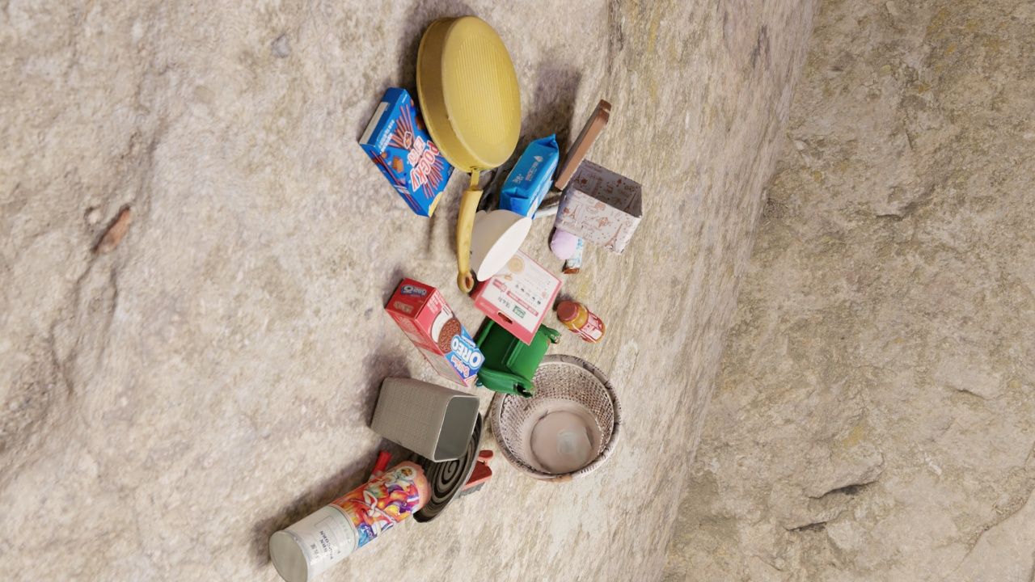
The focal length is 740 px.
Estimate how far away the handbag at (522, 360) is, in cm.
120.5
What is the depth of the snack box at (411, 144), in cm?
92.6
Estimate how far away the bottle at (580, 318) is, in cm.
149.7
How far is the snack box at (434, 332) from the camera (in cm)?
104.9
